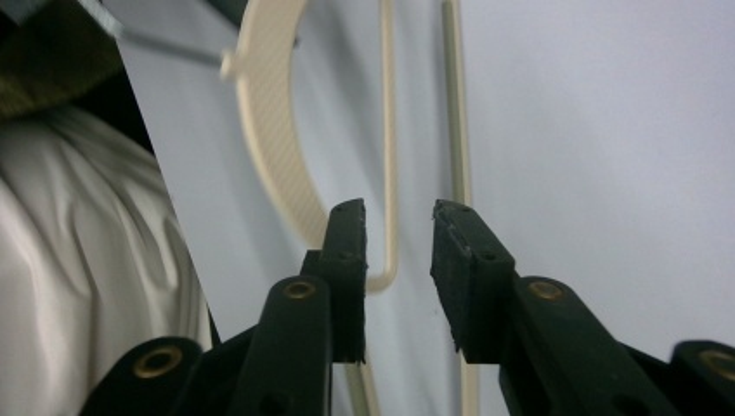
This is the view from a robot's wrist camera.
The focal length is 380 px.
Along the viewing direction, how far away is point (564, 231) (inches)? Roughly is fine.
8 in, roughly.
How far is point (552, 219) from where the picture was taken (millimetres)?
204 mm.
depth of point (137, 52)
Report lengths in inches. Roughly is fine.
9 in, roughly.
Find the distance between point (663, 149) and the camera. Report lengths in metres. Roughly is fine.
That's 0.20 m.
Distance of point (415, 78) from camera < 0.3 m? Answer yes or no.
Yes.
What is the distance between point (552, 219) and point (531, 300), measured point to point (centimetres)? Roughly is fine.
Close to 15 cm.
